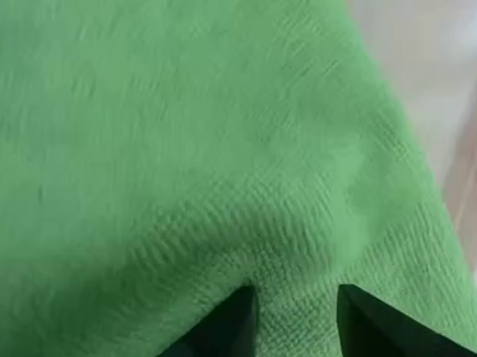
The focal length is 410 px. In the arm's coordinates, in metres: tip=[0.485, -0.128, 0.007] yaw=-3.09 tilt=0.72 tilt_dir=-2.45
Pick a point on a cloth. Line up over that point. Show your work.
Cloth: pixel (288, 274)
Spot straight below the gripper: (288, 303)
Gap right in the image ≈ 0.000 m
Gap up in the image ≈ 0.008 m
Image right, in the arm's axes = (cos(yaw), sin(yaw)) = (cos(-3.09), sin(-3.09)) = (-0.999, -0.052)
Image up, in the arm's axes = (-sin(yaw), cos(yaw)) = (0.052, -0.999)
Move = gap right × image right + gap up × image up = 0.000 × (-0.999, -0.052) + 0.008 × (0.052, -0.999) = (0.000, -0.008) m
Target = tip + move = (0.485, -0.128) + (0.000, -0.008) = (0.485, -0.136) m
Distance to move = √(0.000² + (-0.008)²) = 0.008 m
Lined up already (within 0.02 m)? 0.008 < 0.02, so yes
